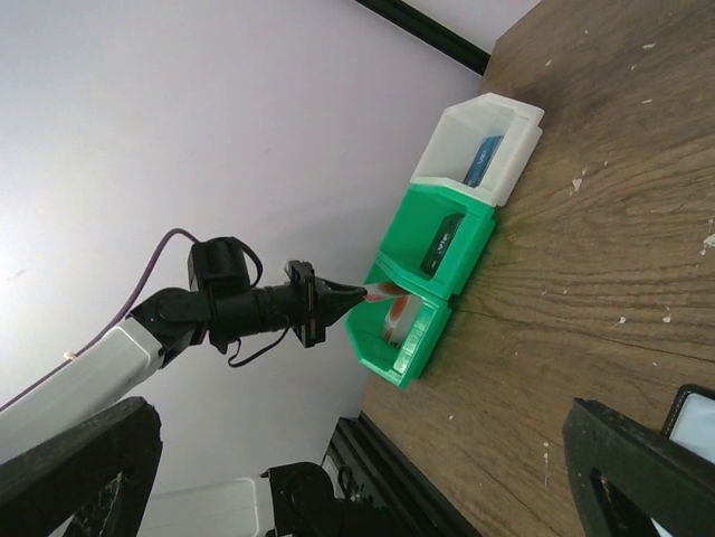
(1) Is the point at (153, 317) in front of the point at (40, 40), as seen from the camera? Return a boolean.
Solution: True
(2) hey which is further back, the point at (554, 41) or the point at (171, 36)
Solution: point at (171, 36)
(3) what is distance of the point at (26, 27) to the camera
[cm] Number only.
Solution: 65.6
(4) The point at (401, 226) is how far from the camera? [cm] Number only.
Solution: 66.1
(5) What's the camera's distance to the point at (86, 176)? [cm] Number only.
Solution: 67.6
(6) Measure the point at (40, 40) to the point at (401, 226), straight line. [cm] Number only.
Solution: 62.0
